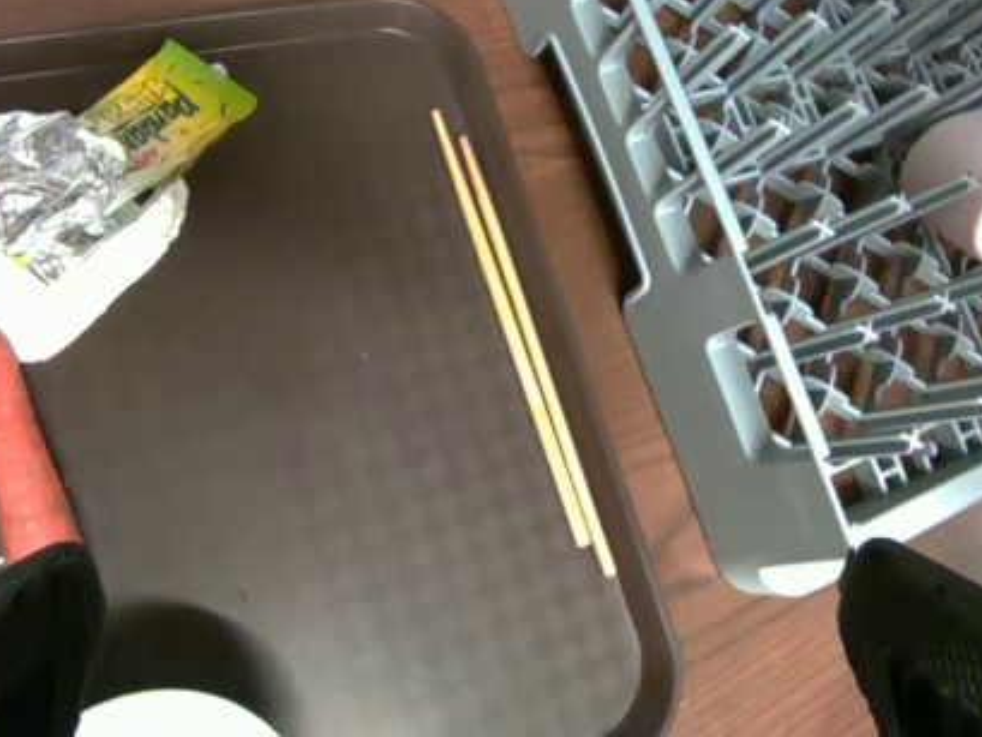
Does nudging the carrot on its left side, as the camera sees it, move it farther or closer, relative to the yellow packet at (169, 104)? closer
If the left half of the photo were blacked out, could you still see the yellow packet at (169, 104)? no
Where, left or right, would the brown tray at (303, 426) be in a left-right mirrored copy of the picture? right
Which side should I shove the carrot from, left or right, so it slides out of the frame across the closer side edge? right
